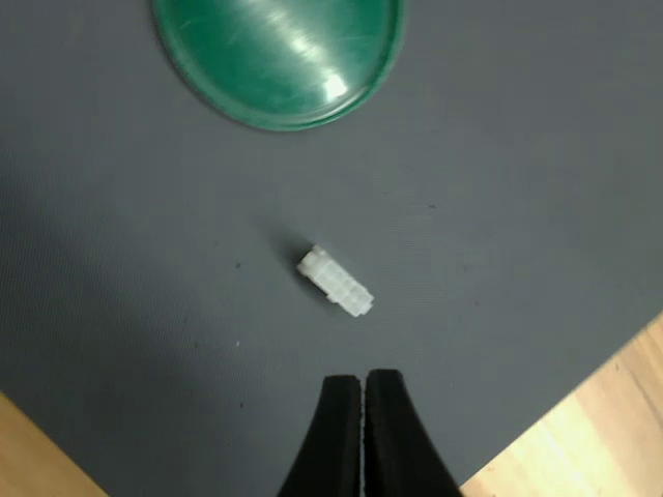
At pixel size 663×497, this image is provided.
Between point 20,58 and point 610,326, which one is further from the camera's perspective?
point 610,326

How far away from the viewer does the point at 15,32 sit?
0.20m

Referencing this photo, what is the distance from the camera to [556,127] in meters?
0.26

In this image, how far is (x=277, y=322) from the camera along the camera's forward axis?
24.2cm

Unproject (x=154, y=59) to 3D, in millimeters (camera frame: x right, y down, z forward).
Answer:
(-60, -64, 213)

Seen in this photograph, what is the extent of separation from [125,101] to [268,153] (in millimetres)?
51

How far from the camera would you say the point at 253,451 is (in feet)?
0.82

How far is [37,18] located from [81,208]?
0.06 m

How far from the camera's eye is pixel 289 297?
0.24 metres

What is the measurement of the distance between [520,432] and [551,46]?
16.4 centimetres

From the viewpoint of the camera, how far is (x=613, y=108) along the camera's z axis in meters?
0.26

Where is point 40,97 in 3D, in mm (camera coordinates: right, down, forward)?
(-93, -49, 203)

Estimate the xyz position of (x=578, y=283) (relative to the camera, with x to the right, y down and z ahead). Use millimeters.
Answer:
(105, 14, 271)

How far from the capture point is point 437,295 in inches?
9.96

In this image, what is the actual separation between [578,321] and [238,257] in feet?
0.49

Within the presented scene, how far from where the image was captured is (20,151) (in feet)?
0.67

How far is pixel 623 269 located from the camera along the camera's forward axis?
0.28m

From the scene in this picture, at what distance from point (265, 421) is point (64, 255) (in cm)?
9.9

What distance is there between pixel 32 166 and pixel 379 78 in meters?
0.13
